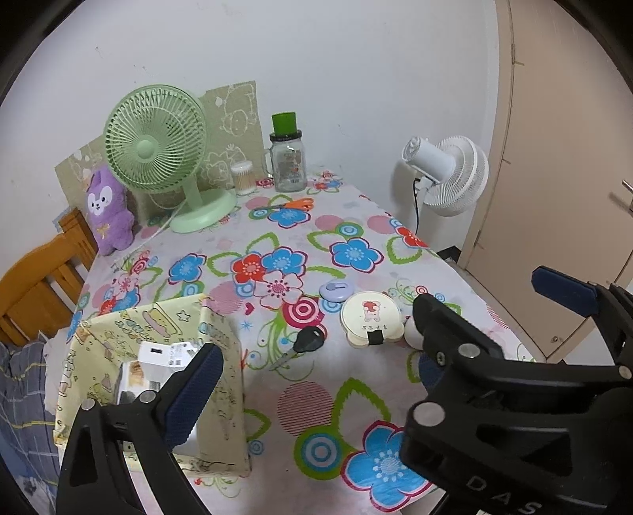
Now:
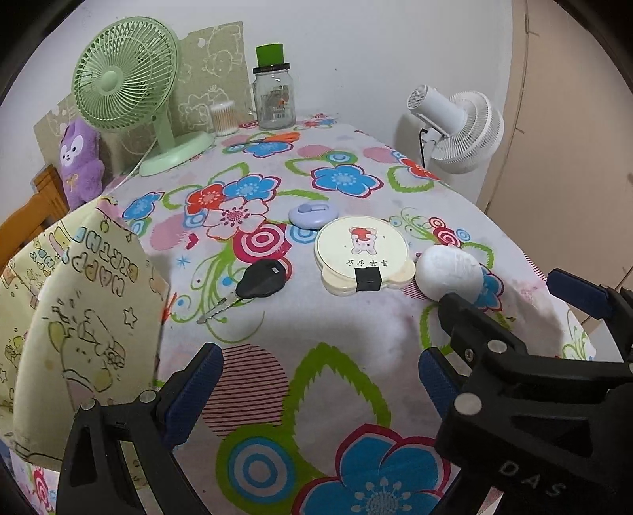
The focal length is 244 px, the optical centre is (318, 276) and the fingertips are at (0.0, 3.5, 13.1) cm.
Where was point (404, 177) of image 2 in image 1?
[399, 248]
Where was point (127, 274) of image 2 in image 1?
[226, 345]
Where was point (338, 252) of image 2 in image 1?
[356, 320]
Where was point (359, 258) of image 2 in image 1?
[369, 324]
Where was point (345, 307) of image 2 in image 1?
[362, 356]
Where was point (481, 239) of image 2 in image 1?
[453, 299]
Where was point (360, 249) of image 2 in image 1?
[370, 318]
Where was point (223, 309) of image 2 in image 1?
[286, 360]
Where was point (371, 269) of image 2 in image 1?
[377, 332]
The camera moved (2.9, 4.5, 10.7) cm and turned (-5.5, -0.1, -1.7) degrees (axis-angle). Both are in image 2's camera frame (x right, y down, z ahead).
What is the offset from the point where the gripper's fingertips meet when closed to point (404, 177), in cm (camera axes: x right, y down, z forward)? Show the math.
In image 1: (399, 248)
Lens distortion: too large to triangulate
Depth: about 27.3 cm
Right of the camera: about 10.7 cm
Down from the camera: about -12.4 cm
From the fingertips = (right, down, depth) - fingertips = (10.7, -12.4, 27.3) - (0.0, 3.5, 13.1) = (10.7, -15.9, 14.2) cm
Would closing now pinch that exact spot? no
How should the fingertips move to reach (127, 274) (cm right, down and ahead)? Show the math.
In image 1: (226, 345)
Lens distortion: too large to triangulate
Depth: about 12.0 cm
Right of the camera: about -12.2 cm
Down from the camera: about -0.1 cm
From the fingertips = (right, down, depth) - fingertips = (-12.2, -0.1, 12.0) - (0.0, 3.5, 13.1) = (-12.2, -3.6, -1.1) cm
Would closing now pinch that exact spot? no
